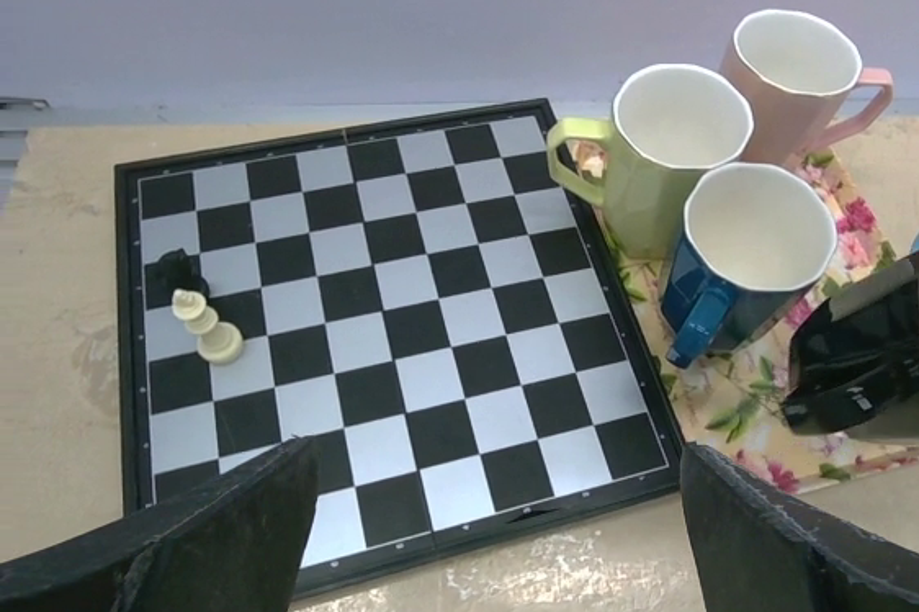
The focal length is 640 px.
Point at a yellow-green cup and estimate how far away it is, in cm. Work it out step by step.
Location: (681, 121)
Opposite edges: (595, 205), (725, 78)
Span in the image = √((725 - 595)² + (205 - 78)²) = 182 px
Real span ≈ 11.0 cm
Distance = focal length · real span / span in the image = 640 · 11.0 / 182 = 38.7 cm
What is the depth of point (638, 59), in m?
0.523
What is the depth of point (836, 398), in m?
0.236
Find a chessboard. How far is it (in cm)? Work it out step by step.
Location: (427, 301)
Opposite edges: (122, 394), (630, 311)
Span in the image = √((630 - 122)² + (394 - 311)²) = 515 px
Real span ≈ 31.3 cm
Distance = focal length · real span / span in the image = 640 · 31.3 / 515 = 38.9 cm
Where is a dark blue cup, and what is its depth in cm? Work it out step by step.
Location: (754, 249)
Opposite edges: (723, 352), (778, 167)
Span in the image = √((778 - 723)² + (352 - 167)²) = 193 px
Real span ≈ 11.1 cm
Distance = focal length · real span / span in the image = 640 · 11.1 / 193 = 36.8 cm
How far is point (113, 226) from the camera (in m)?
0.440
